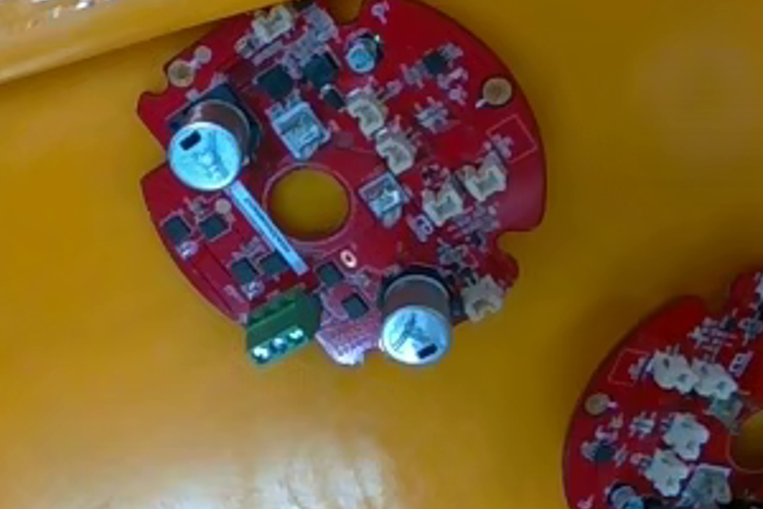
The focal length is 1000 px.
Q: Where is the green connector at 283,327 relative to the silver cylinder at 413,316 in the image, left or right?
A: left
Q: which way does the large red circuit board at 736,360 need to move to get to the silver cylinder? left or right?
A: left
Q: Does the silver cylinder stay within the width that fits between gripper fingers opened to 1 inch?
A: yes
